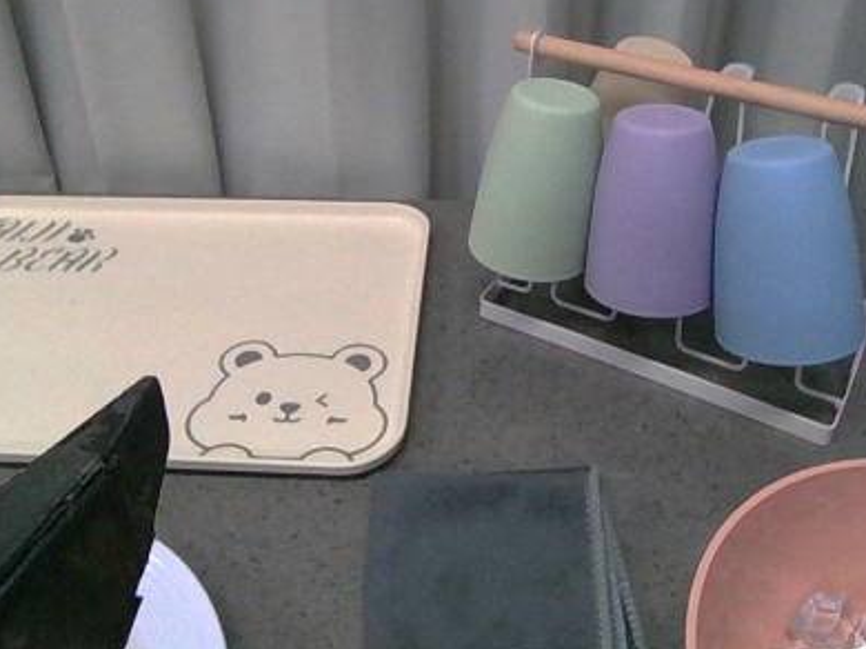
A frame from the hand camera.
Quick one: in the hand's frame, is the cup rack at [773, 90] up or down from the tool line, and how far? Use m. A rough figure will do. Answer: down 0.12 m
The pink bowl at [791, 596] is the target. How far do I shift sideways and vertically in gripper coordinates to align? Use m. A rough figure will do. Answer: right 0.14 m, then down 0.25 m
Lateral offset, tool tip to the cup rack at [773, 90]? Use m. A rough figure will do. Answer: right 0.18 m
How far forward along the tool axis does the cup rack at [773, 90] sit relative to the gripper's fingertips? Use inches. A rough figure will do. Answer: 15 in
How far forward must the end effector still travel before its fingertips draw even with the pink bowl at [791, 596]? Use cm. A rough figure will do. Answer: 16 cm
